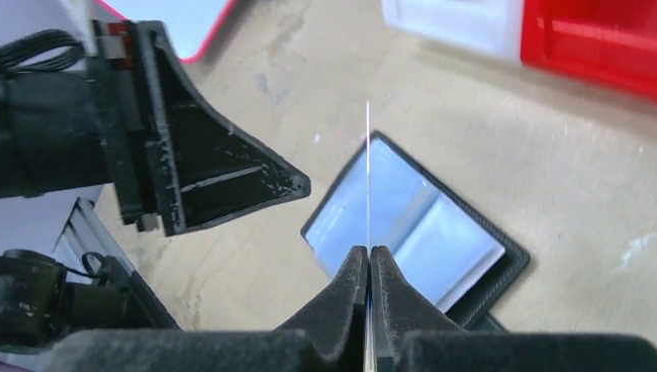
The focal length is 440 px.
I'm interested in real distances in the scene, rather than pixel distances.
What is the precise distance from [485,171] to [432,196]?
1.47 inches

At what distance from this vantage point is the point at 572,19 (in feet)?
0.69

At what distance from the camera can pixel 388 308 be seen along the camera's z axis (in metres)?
0.09

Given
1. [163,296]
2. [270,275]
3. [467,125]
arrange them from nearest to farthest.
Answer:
[467,125] < [270,275] < [163,296]

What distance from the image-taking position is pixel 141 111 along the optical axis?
0.21 metres

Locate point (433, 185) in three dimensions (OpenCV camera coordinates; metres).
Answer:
(0.069, 0.000, 0.285)

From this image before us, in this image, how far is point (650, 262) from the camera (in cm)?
19.3

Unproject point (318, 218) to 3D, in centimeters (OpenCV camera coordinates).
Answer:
(-0.7, 2.6, 34.9)

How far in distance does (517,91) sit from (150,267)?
442mm

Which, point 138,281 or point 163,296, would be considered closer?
point 163,296

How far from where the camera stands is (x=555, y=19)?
215 millimetres

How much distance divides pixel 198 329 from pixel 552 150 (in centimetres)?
34.8

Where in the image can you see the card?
(369,192)

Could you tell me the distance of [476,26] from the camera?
0.26 meters

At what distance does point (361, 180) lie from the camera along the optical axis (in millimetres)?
327

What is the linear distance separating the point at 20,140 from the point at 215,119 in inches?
3.18

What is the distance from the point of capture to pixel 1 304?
1.321ft

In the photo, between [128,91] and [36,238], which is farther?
[36,238]
